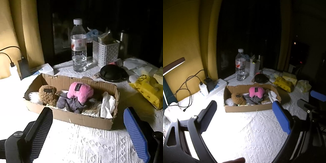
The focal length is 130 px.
The segment joining the brown fuzzy bear near 47,94 and the surface at 87,152 has a length of 18.9cm.
Seen from the camera, the pink plush near 80,92 lies at a depth of 34.8cm.
When the surface at 27,133 and the brown fuzzy bear near 47,94 are compared by distance to the camera, the closer is the surface at 27,133.
Between the surface at 135,156 and the surface at 60,116, the one closer to the camera is the surface at 135,156.
The z-distance from the camera to the grey knitted toy near 69,102 is 36.4cm.
From the camera's viewpoint, the closer of the surface at 87,152 and the surface at 74,46 is the surface at 87,152.
